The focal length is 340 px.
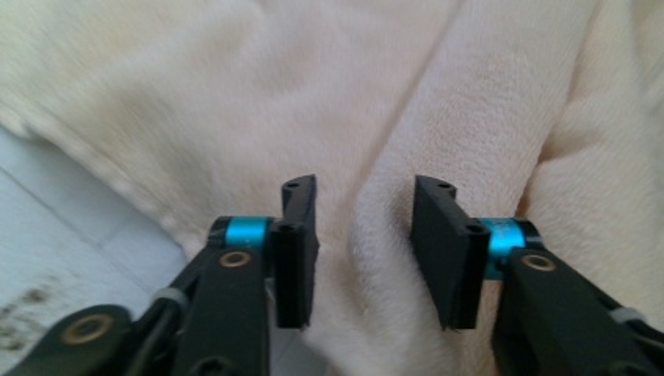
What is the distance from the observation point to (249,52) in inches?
6.53

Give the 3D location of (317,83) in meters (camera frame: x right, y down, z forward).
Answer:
(-0.007, -0.050, 0.162)

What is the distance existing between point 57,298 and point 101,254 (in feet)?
0.055

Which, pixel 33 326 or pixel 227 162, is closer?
pixel 33 326

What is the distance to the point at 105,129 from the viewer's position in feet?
0.445

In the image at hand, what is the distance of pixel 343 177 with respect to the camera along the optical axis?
5.47 inches

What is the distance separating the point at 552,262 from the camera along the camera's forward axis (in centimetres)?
6.8

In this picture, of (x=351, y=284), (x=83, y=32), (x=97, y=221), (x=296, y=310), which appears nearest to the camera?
(x=296, y=310)

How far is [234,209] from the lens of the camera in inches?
4.63

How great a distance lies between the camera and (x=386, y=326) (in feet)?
0.293

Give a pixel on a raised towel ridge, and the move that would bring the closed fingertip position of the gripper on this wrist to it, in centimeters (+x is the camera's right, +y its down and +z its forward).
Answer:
[376, 212], offset (0.5, 0.0, -0.5)

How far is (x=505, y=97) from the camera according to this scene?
0.141 m

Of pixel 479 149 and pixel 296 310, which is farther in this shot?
pixel 479 149

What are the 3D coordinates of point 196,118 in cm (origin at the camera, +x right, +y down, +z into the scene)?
(-5.7, -3.0, 14.4)

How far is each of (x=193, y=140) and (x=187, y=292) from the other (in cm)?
8.7

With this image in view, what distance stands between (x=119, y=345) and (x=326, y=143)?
0.354 ft

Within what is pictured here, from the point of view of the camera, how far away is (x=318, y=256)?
4.04 inches

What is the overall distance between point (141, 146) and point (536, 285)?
0.139 metres
